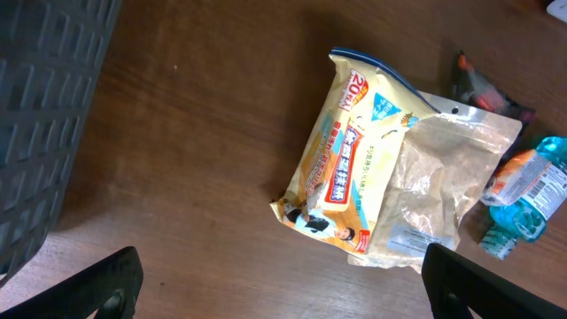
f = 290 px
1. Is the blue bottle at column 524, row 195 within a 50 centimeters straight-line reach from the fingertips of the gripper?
Yes
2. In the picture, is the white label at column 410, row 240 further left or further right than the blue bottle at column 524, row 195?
Left
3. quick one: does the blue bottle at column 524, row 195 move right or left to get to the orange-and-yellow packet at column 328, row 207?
Left
